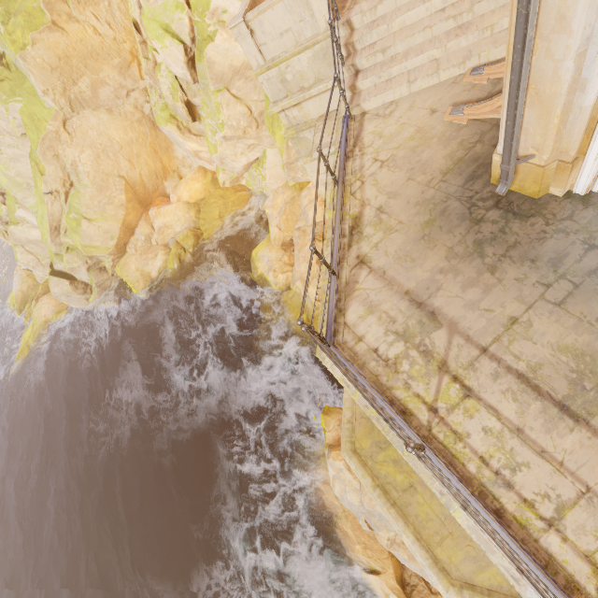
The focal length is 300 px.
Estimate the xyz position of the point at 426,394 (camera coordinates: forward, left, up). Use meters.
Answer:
(4.01, -1.71, -1.29)

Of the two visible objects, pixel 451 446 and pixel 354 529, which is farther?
pixel 354 529

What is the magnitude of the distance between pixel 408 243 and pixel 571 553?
4129mm

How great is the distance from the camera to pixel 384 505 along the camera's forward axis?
8.28 m

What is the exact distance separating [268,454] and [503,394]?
12.6m

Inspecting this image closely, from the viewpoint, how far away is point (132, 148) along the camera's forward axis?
2005 centimetres

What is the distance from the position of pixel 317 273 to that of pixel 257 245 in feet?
24.2

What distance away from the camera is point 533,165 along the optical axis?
4059 millimetres

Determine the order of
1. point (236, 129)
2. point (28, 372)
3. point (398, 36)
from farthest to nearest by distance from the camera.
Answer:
point (28, 372) → point (236, 129) → point (398, 36)

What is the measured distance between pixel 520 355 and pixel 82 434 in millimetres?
25976

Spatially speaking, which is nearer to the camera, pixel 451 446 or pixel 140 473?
pixel 451 446

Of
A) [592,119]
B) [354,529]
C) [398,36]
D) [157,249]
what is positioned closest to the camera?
[592,119]

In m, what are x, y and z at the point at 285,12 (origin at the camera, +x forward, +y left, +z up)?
(7.32, 0.33, 7.02)

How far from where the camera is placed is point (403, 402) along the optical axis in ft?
13.5

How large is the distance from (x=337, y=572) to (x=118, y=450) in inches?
579

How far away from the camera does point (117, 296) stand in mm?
26328

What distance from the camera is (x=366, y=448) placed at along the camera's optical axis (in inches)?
359

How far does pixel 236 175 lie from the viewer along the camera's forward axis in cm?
2120

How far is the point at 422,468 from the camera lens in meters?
3.66

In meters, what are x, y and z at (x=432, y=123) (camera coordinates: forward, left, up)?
(6.00, -2.67, 3.51)

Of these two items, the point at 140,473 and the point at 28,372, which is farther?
the point at 28,372

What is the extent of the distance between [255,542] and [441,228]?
14.4 m

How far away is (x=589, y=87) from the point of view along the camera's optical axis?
10.2 ft
